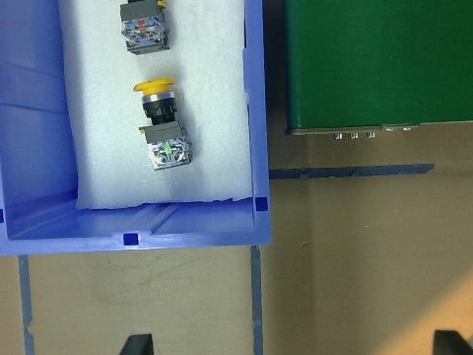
Suppose the gripper slides to the right. Is it moving away from the yellow button near (160, 123)? Return JSON.

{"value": true}

Does a forward translation of 7in carry the gripper's fingertips past the point level with the yellow button near (160, 123)? Return JSON.

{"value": false}

